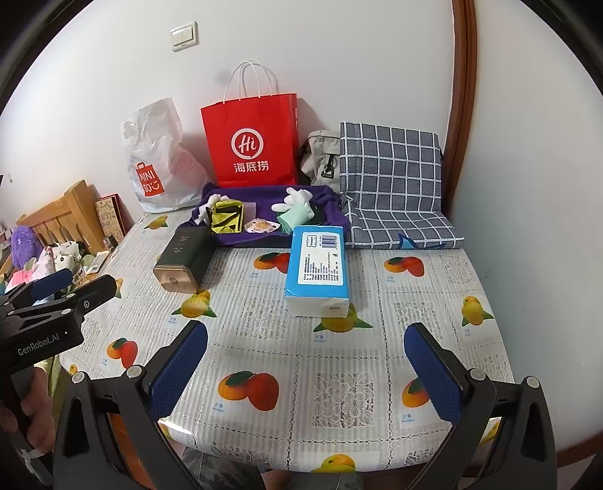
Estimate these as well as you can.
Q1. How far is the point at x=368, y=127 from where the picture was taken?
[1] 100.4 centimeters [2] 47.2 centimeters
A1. 2

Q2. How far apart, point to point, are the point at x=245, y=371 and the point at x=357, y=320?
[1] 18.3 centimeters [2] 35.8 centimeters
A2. 1

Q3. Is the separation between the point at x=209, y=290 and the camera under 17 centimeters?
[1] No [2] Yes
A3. 1

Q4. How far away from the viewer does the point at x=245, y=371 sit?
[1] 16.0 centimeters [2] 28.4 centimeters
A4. 2

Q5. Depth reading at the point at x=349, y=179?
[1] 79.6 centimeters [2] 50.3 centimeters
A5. 2

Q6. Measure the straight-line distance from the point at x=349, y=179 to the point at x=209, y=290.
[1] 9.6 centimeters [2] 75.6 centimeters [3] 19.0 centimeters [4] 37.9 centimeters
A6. 4

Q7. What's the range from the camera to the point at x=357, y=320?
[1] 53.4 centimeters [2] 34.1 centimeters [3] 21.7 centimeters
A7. 2

